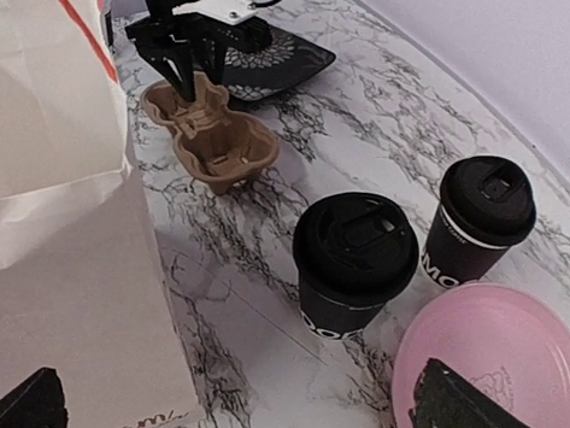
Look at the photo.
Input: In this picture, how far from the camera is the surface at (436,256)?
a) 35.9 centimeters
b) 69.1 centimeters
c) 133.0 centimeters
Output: a
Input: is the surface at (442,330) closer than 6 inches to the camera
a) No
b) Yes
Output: a
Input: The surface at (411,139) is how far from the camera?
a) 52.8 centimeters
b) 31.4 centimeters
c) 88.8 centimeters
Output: a
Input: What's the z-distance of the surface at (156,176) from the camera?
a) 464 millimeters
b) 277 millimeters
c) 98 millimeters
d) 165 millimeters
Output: a
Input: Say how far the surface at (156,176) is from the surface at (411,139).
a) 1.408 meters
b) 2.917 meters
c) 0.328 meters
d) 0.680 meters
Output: c
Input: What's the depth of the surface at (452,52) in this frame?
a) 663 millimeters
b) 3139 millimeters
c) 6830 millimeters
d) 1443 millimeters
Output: a
